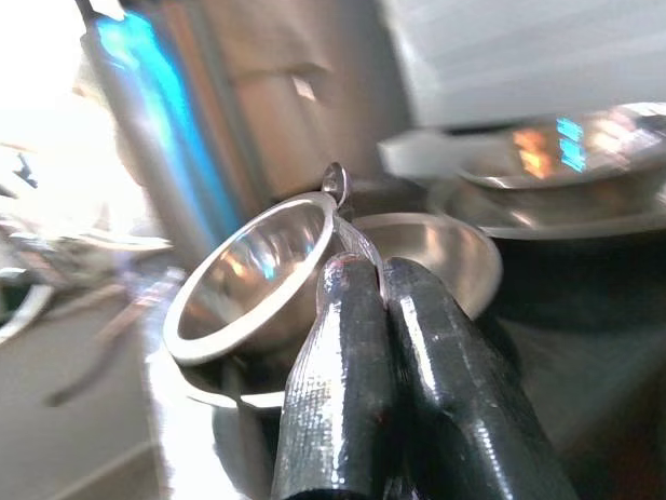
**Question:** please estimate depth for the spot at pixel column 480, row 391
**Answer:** 2.3 inches

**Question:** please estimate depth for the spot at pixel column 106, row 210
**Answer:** 18.5 inches

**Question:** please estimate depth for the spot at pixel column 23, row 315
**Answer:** 19.4 inches

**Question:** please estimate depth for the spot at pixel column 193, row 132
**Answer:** 14.5 inches

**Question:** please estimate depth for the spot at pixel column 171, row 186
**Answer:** 14.9 inches

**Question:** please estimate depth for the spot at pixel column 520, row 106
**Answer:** 17.3 inches

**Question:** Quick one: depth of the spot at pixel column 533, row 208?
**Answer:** 9.9 inches

